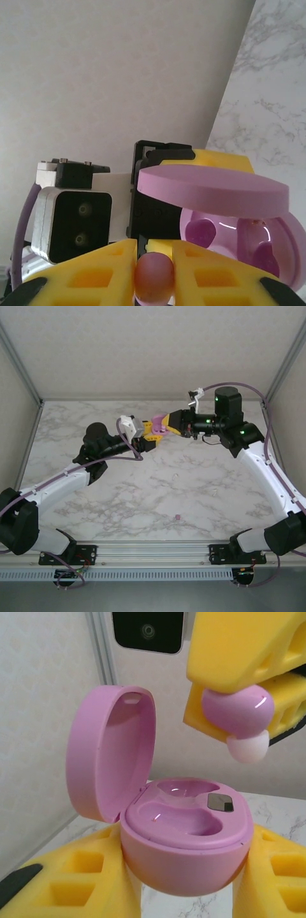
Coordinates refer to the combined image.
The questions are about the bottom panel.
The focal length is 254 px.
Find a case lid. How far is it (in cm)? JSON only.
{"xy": [111, 752], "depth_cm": 8.3}
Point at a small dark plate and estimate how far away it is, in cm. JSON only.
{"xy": [219, 802], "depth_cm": 8.4}
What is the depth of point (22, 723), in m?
0.517
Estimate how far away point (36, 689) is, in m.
0.538
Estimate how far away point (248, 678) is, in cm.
6.6
